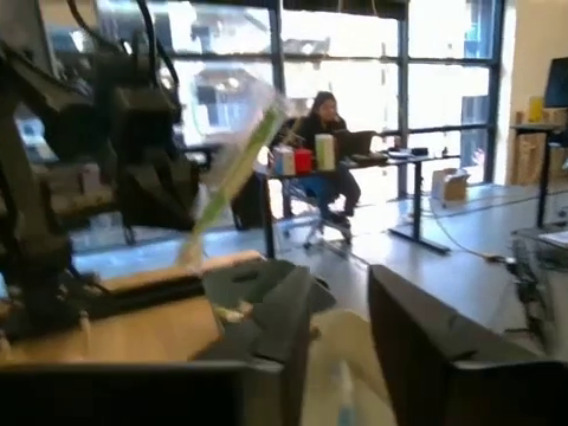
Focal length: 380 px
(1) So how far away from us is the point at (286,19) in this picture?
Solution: It's roughly 144.0 inches from the lens.
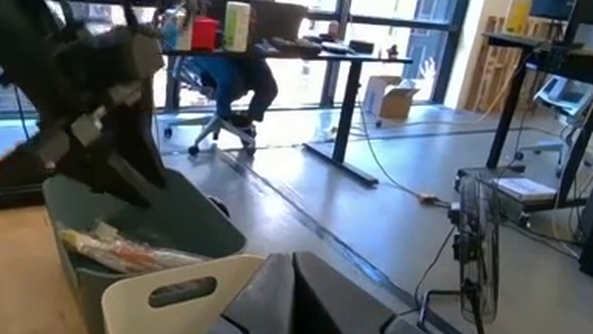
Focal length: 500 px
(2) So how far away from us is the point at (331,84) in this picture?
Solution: It's roughly 177.1 inches from the lens.
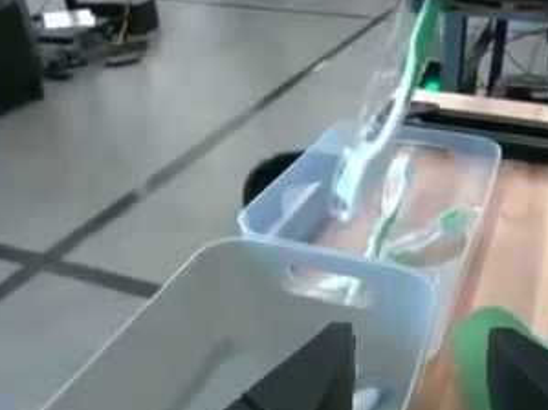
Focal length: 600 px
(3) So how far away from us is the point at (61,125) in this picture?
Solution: It's roughly 126.8 inches from the lens.
